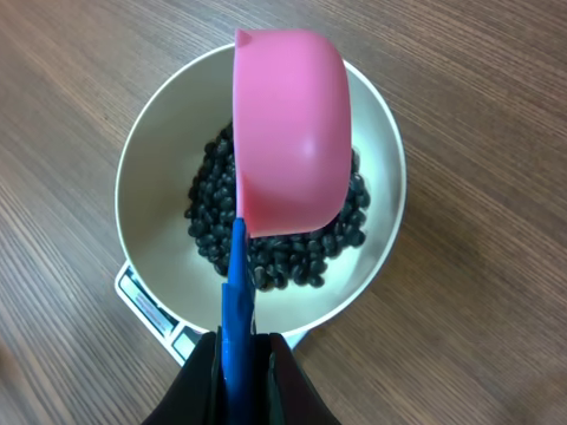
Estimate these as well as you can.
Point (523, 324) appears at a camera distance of 257mm.
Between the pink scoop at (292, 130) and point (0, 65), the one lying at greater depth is point (0, 65).
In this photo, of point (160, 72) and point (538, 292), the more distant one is point (160, 72).
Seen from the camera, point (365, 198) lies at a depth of 243mm.
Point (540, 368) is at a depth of 252mm.
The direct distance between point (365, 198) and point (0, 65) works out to 456mm.
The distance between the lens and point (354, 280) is 209mm.
